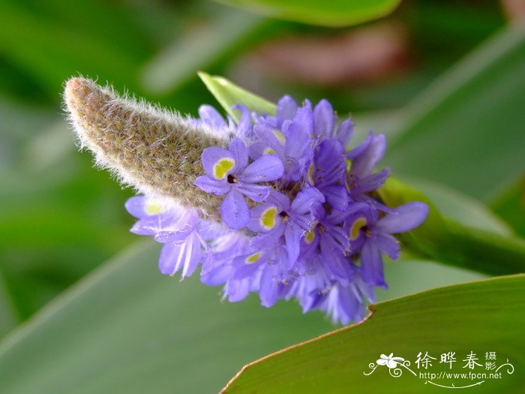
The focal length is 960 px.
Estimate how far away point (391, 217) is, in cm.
18.4
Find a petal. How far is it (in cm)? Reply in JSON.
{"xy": [403, 218], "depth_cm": 18.3}
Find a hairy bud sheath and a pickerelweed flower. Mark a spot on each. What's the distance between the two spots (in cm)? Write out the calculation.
Hairy bud sheath: at (143, 142), depth ~ 16.7 cm
Pickerelweed flower: at (254, 198), depth ~ 17.2 cm
Gap in the image plane ~ 2.1 cm
Depth gap = 17.2 - 16.7 = 0.5 cm
Distance = sqrt(gap in the image plane**2 + depth gap**2) = sqrt(2.1**2 + 0.5**2) = 2.2 cm
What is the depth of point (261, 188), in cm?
17.2
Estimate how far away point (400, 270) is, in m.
0.24
